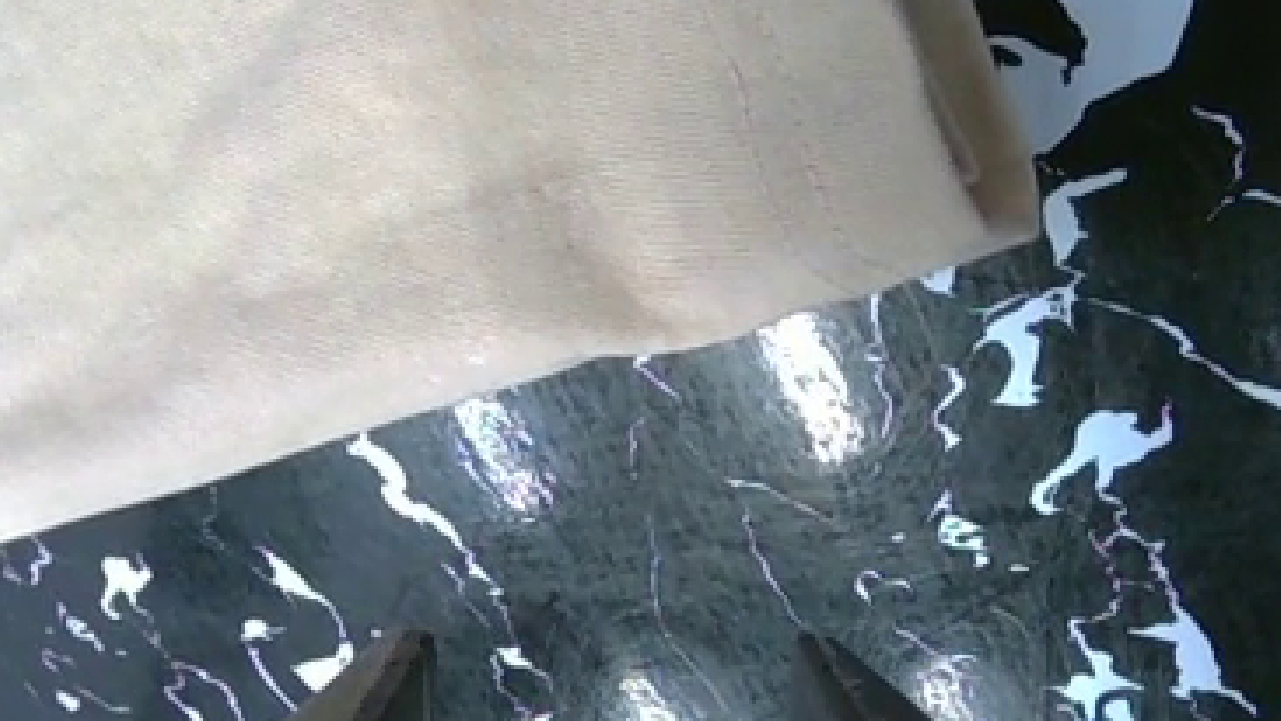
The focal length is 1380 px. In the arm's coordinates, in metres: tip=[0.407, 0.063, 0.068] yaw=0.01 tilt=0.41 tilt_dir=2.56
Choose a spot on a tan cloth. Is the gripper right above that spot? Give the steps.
Tan cloth: at (85, 71)
Going straight down, the gripper lands at: (750, 380)
Error right in the image ~ -0.097 m
Error up in the image ~ 0.037 m
Image right, in the arm's axes = (cos(yaw), sin(yaw)) = (cos(0.01), sin(0.01)) = (1.000, 0.010)
Image up, in the arm's axes = (-sin(yaw), cos(yaw)) = (-0.010, 1.000)
Move = error right * image right + error up * image up = -0.097 * (1.000, 0.010) + 0.037 * (-0.010, 1.000) = (-0.097, 0.036) m
Target = tip + move = (0.407, 0.063) + (-0.097, 0.036) = (0.310, 0.099) m
Length of the move = sqrt((-0.097)**2 + 0.036**2) = 0.103 m
Lined up (within 0.02 m)? 0.103 >= 0.02, so no
